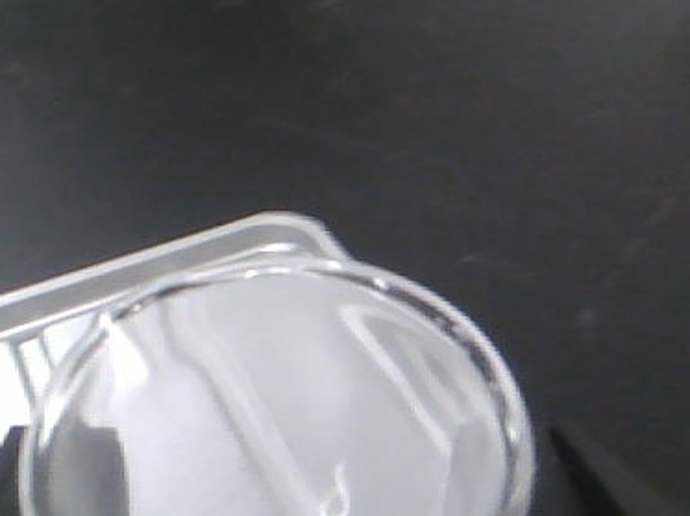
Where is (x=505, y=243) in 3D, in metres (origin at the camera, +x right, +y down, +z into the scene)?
(0.052, -0.005, 0.300)

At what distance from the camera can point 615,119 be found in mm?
365

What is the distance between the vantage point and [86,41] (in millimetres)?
423

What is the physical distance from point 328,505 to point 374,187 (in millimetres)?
205

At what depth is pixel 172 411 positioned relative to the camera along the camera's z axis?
11.6 centimetres

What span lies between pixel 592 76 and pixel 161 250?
0.695 ft

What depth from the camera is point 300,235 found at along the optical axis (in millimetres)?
287

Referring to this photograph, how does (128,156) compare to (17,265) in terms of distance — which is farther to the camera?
(128,156)

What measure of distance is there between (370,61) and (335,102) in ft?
0.136

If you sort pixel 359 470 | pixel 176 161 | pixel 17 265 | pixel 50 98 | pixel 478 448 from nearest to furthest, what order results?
pixel 478 448, pixel 359 470, pixel 17 265, pixel 176 161, pixel 50 98

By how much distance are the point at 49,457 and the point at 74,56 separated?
0.350 metres

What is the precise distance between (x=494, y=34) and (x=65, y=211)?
22.1cm

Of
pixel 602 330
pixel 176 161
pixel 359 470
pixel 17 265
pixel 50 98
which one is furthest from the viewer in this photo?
pixel 50 98

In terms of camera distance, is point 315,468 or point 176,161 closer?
point 315,468

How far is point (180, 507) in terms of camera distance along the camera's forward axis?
0.121 metres

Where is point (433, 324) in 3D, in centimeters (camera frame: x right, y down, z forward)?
(1.0, 0.8, 10.8)

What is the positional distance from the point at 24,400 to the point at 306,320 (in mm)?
151

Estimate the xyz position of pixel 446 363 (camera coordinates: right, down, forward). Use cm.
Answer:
(1.2, 1.2, 10.8)

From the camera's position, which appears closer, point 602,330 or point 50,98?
point 602,330

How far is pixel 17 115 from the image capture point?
36.7 cm

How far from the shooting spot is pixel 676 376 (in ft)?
0.831

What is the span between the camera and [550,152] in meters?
0.344

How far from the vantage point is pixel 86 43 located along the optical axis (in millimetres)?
422
